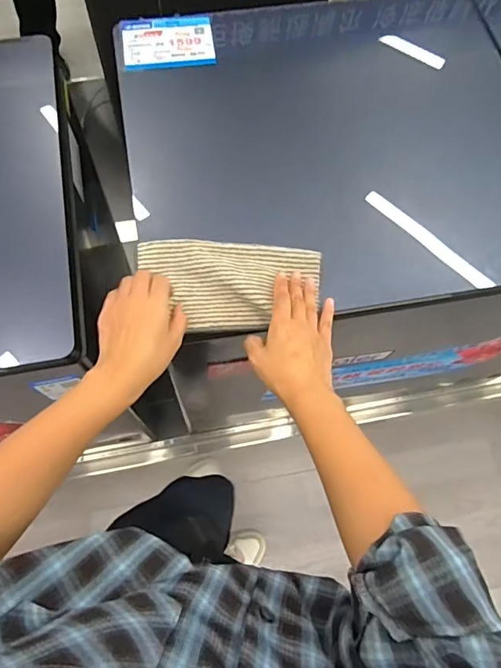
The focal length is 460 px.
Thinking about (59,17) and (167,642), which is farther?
(59,17)

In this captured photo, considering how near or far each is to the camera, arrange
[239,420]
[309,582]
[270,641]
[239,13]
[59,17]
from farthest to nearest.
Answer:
[59,17] > [239,420] > [239,13] > [309,582] > [270,641]

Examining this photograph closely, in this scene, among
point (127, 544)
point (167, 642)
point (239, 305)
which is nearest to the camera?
point (167, 642)

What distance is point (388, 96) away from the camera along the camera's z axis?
1685 mm

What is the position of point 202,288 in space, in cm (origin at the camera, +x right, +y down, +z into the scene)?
(-6.1, -5.6, 55.3)

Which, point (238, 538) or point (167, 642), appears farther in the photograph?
point (238, 538)

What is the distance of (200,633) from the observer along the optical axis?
261 millimetres

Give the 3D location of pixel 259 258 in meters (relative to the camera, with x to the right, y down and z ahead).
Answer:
(0.009, -0.094, 0.569)

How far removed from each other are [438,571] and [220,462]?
4.130ft

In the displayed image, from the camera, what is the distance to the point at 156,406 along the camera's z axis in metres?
1.406

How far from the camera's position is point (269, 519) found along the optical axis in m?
1.465

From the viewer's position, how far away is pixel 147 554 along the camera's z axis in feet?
1.180

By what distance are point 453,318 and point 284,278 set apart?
1.013 meters

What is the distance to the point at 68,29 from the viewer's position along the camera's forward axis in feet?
6.278

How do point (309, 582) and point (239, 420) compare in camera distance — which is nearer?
point (309, 582)

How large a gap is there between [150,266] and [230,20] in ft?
2.205

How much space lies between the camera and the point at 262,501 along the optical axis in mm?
1484

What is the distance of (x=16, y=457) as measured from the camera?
368 millimetres

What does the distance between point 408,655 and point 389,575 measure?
4.5 cm

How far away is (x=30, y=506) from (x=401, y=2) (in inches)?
45.67

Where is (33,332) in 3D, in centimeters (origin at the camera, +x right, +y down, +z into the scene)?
(-73.3, -0.7, 149.3)

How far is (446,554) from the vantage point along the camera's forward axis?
1.015 feet

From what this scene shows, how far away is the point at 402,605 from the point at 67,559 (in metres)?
0.228
